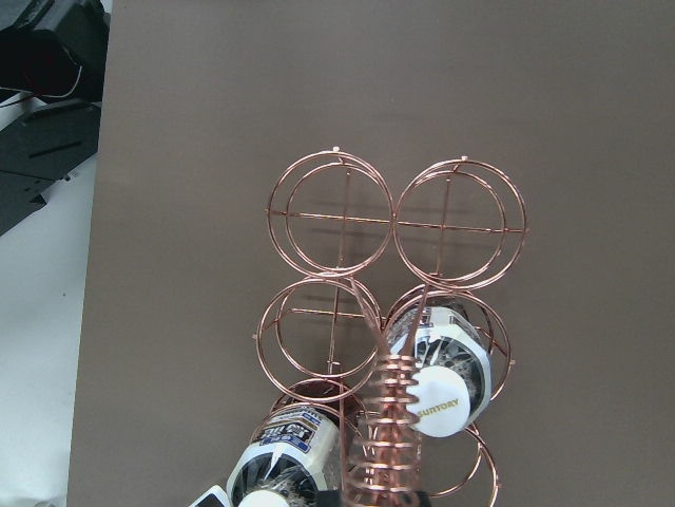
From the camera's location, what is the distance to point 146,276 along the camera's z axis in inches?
18.83

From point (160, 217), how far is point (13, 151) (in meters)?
0.147

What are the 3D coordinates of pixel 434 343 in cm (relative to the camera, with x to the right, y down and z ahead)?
(5.7, 5.2, 29.1)

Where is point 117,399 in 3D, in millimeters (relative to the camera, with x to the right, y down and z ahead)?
(-217, 141, 484)

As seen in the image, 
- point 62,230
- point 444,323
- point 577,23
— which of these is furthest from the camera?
point 62,230

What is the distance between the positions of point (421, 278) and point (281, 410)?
0.171 m

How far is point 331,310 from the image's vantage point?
464 mm

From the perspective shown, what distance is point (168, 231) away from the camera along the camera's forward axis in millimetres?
475

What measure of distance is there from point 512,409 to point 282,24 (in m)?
0.417

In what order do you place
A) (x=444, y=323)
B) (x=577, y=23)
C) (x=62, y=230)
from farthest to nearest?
(x=62, y=230)
(x=577, y=23)
(x=444, y=323)

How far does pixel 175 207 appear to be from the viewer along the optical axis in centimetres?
47.4

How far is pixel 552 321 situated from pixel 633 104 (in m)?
0.207

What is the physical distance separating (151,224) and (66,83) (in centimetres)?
19.5

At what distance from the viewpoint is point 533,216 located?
446 millimetres

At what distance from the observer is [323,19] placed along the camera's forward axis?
459mm

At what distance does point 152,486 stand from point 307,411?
233 millimetres

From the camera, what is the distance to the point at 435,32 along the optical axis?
1.477 ft

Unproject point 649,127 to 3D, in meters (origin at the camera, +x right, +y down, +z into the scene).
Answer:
(0.278, -0.115, 0.436)

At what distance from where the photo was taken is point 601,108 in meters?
0.439

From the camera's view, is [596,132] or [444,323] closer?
[444,323]

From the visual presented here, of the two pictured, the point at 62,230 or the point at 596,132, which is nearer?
the point at 596,132

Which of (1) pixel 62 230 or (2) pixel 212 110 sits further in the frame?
(1) pixel 62 230

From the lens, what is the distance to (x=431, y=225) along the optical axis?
1.491ft
